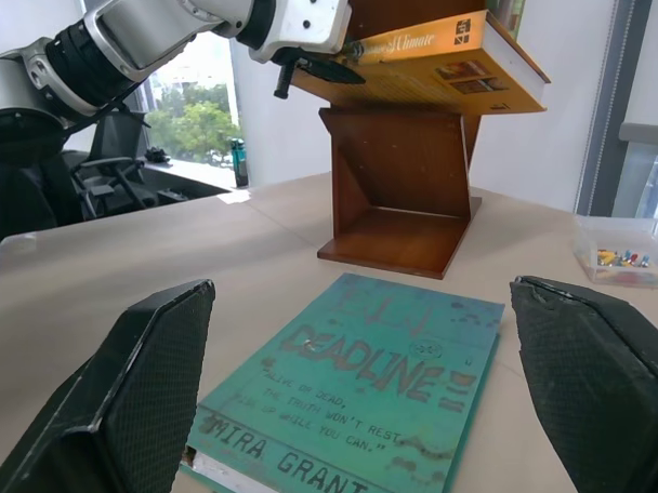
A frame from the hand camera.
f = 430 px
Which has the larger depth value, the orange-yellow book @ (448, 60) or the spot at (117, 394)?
orange-yellow book @ (448, 60)
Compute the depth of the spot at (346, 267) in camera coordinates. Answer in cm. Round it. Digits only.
52
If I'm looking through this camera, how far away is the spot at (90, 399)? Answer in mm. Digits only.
59
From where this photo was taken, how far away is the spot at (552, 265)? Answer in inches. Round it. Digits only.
20
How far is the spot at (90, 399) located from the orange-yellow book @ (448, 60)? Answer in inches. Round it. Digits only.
14
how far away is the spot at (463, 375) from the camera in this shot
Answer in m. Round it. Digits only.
0.29
